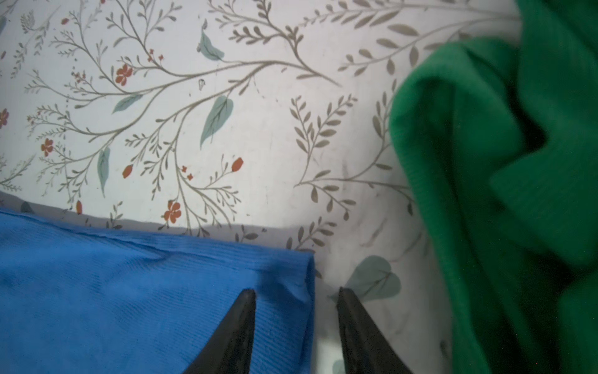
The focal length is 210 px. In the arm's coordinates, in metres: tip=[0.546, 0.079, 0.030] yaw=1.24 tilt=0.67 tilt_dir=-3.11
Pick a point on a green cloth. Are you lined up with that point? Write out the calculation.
Green cloth: pixel (493, 125)
Going straight down, the gripper lands at: (298, 295)
Error right in the picture ≈ 0.071 m
Error up in the picture ≈ 0.062 m
Picture right, in the arm's axes = (cos(yaw), sin(yaw)) = (cos(1.24), sin(1.24)) = (0.325, 0.946)
Picture up, in the arm's axes = (-sin(yaw), cos(yaw)) = (-0.946, 0.325)
Move = error right × picture right + error up × picture up = 0.071 × (0.325, 0.946) + 0.062 × (-0.946, 0.325) = (-0.036, 0.087) m
Goal = tip + move = (0.546, 0.079) + (-0.036, 0.087) = (0.510, 0.166) m
Distance to move = √((-0.036)² + 0.087²) = 0.094 m
Lined up (within 0.02 m)? 0.094 ≥ 0.02, so no
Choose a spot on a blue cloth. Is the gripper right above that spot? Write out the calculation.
Blue cloth: pixel (115, 301)
Going straight down, the gripper lands at: (298, 295)
Error right in the picture ≈ -0.121 m
Error up in the picture ≈ -0.014 m
Picture right, in the arm's axes = (cos(yaw), sin(yaw)) = (cos(1.24), sin(1.24)) = (0.325, 0.946)
Picture up, in the arm's axes = (-sin(yaw), cos(yaw)) = (-0.946, 0.325)
Move = error right × picture right + error up × picture up = -0.121 × (0.325, 0.946) + (-0.014) × (-0.946, 0.325) = (-0.026, -0.119) m
Goal = tip + move = (0.546, 0.079) + (-0.026, -0.119) = (0.520, -0.040) m
Distance to move = √((-0.026)² + (-0.119)²) = 0.122 m
Lined up (within 0.02 m)? 0.122 ≥ 0.02, so no
